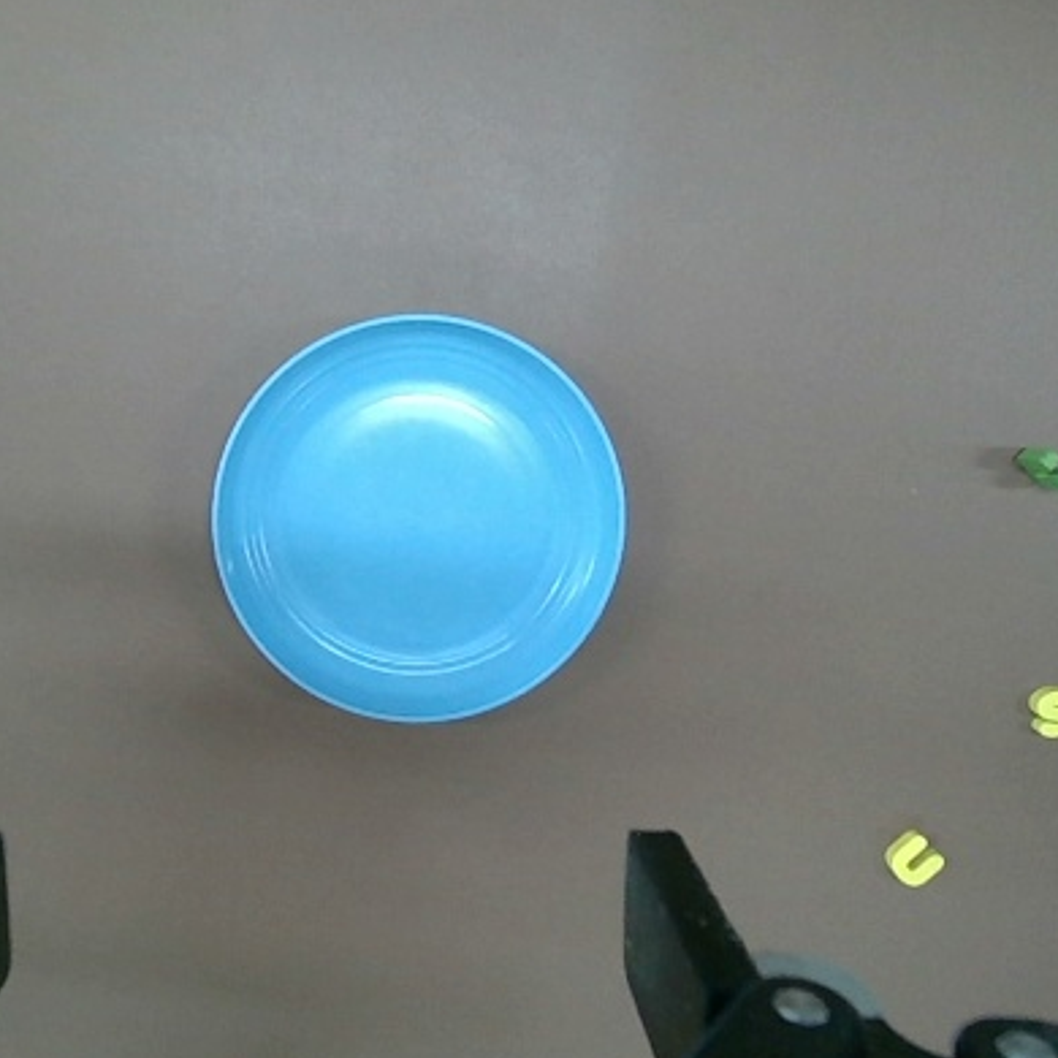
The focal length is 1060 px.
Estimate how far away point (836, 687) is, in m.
0.537
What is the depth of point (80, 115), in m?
0.503
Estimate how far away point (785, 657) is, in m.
0.535
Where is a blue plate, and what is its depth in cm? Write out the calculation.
Location: (416, 486)
Edges: (212, 518), (622, 518)
Size in the image = 622 - 212 = 410 px
Actual size ≈ 19.6 cm
Distance = focal length * actual size / size in the image = 1060 * 19.6 / 410 = 50.7 cm
